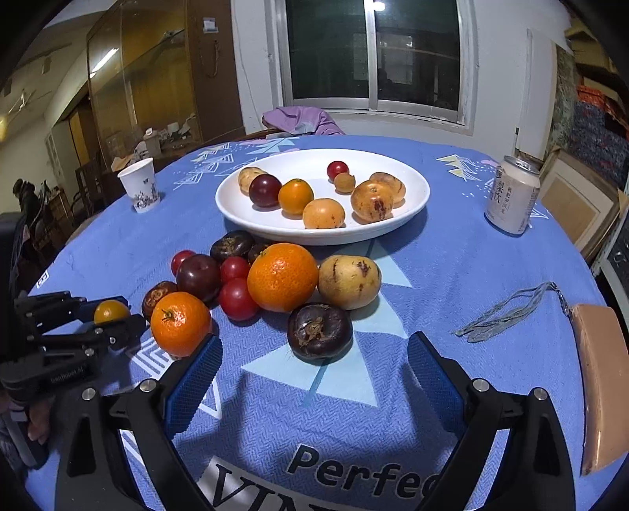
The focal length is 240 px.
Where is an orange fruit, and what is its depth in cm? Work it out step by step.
Location: (282, 277)
Edges: (257, 303), (308, 252)
Apparent size = sqrt((308 - 257)^2 + (303 - 252)^2) = 72 px
Physical size: about 4.5 cm
Depth = focal length * physical size / apparent size = 240 * 4.5 / 72 = 15.0 cm
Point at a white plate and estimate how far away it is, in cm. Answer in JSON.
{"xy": [309, 164], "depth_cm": 36.3}
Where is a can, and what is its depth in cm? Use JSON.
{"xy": [514, 194], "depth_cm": 20.2}
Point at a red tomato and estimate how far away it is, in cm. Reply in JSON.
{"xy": [236, 304], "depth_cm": 15.9}
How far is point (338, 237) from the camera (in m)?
0.193
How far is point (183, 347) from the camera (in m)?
0.132
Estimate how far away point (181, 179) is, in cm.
44.1
